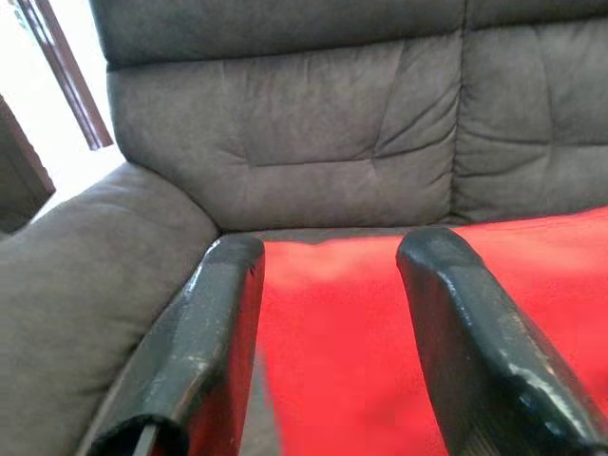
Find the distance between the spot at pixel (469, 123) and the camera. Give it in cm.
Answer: 64.7 centimetres
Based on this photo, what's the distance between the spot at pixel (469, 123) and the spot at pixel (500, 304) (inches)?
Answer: 25.9 inches
